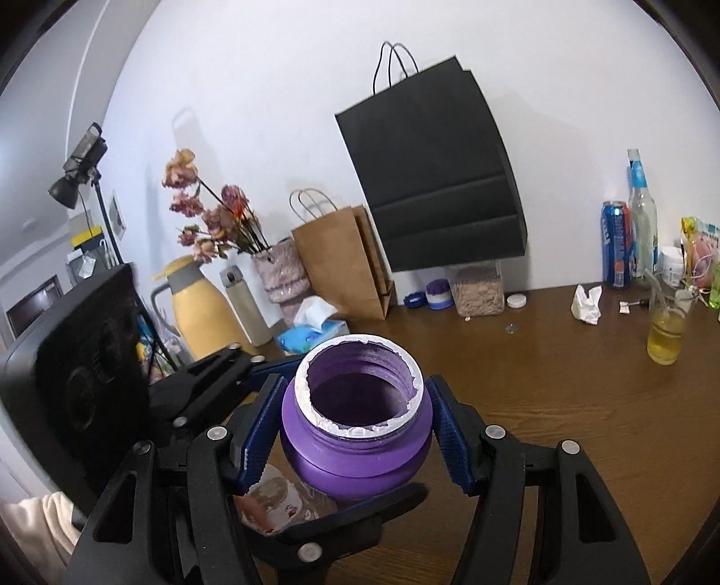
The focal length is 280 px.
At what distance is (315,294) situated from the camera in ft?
2.458

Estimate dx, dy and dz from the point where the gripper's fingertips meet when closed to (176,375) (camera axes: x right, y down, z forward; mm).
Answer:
(-111, 7, 11)

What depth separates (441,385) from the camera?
10.2 centimetres

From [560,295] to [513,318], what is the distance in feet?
0.405

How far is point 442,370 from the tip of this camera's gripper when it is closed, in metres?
0.308

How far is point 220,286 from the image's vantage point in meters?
1.047

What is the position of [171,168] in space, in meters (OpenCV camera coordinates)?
(-0.368, -0.272, 0.412)

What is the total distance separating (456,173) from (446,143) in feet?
0.161

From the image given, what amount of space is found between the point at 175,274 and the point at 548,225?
771 mm

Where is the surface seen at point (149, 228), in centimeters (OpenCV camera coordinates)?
(-117.2, -43.4, 120.3)

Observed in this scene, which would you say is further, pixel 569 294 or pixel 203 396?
pixel 569 294

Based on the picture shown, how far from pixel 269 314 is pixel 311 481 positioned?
87.4 centimetres

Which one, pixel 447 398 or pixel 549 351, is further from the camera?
pixel 549 351

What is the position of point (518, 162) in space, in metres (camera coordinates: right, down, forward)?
(0.300, -0.264, 0.396)

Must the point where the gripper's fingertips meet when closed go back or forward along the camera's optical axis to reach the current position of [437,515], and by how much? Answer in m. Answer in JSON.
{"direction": "forward", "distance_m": 0.071}

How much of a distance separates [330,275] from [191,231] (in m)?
0.474

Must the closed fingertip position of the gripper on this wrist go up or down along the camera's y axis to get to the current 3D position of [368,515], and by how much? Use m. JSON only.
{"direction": "down", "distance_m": 0.035}

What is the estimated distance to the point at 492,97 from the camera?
35.2 cm

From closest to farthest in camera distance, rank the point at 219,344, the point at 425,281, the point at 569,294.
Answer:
the point at 569,294, the point at 219,344, the point at 425,281

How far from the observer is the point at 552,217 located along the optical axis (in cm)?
41.2

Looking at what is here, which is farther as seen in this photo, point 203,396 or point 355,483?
point 203,396

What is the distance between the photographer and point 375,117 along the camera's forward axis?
1.252 feet

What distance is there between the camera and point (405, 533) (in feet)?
0.633

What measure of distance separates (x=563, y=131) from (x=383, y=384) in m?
0.540

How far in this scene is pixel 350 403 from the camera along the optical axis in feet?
0.386

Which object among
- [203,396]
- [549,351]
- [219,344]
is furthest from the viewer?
[219,344]

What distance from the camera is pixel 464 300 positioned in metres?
0.491
